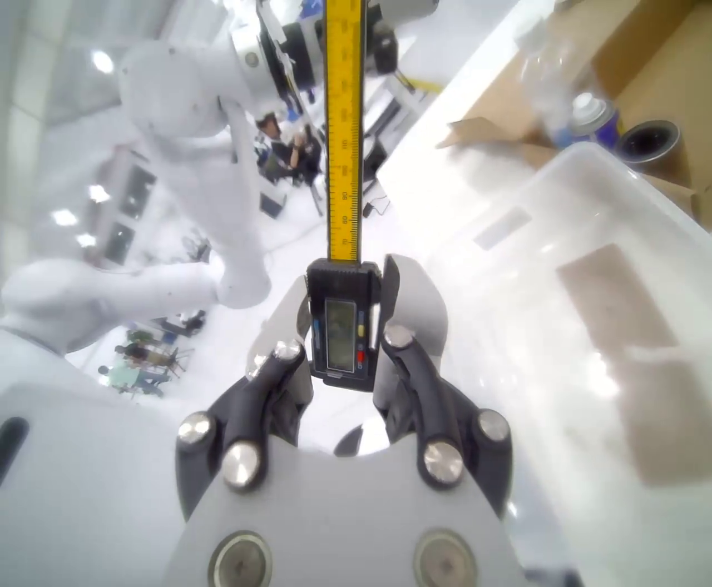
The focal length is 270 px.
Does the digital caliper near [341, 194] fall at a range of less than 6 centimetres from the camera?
No.

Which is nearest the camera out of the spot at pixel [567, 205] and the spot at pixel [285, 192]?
The spot at pixel [567, 205].

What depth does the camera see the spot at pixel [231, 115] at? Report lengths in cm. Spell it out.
Twenty-seven centimetres.

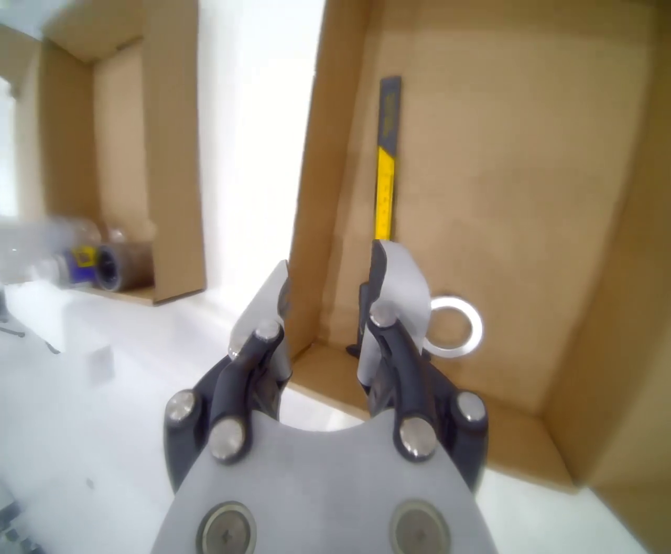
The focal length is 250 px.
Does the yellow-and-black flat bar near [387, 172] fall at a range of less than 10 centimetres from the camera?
No.

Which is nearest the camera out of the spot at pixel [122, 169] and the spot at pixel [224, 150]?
The spot at pixel [224, 150].

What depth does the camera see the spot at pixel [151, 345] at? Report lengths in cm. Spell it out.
Thirty-six centimetres.

